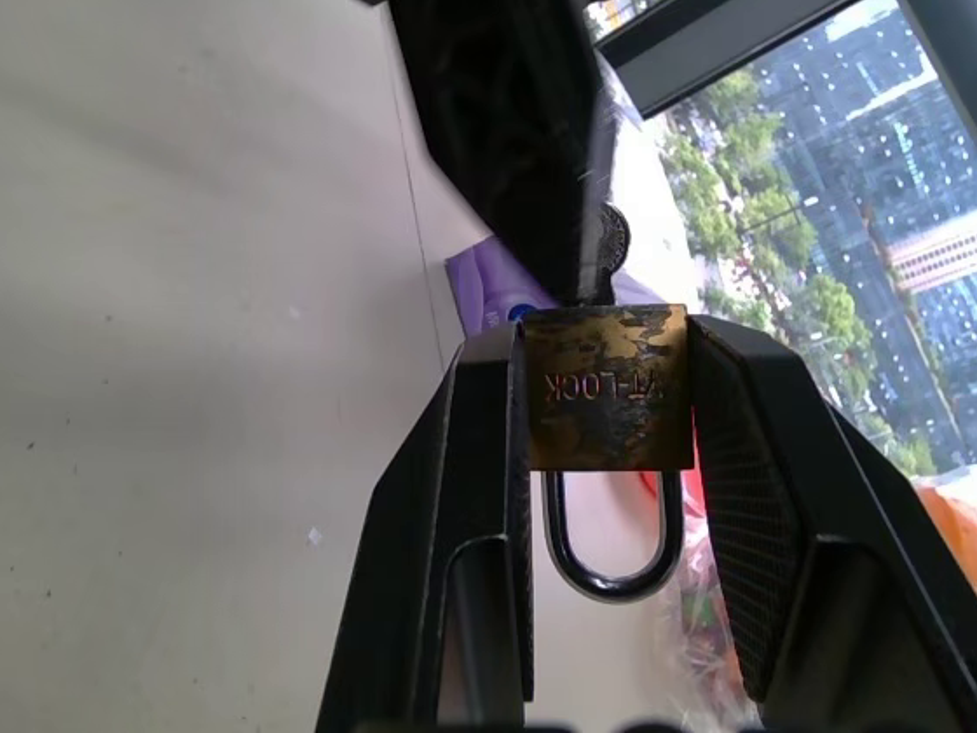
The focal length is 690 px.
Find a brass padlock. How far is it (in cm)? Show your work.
Location: (606, 393)
Opposite edges: (605, 305), (608, 469)
Size in the image = √((608 - 605)² + (469 - 305)²) = 164 px
Actual size ≈ 2.3 cm
Depth = focal length · actual size / size in the image = 690 · 2.3 / 164 = 9.7 cm
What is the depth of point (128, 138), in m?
0.251
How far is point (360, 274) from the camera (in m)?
0.335
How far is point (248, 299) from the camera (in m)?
0.265
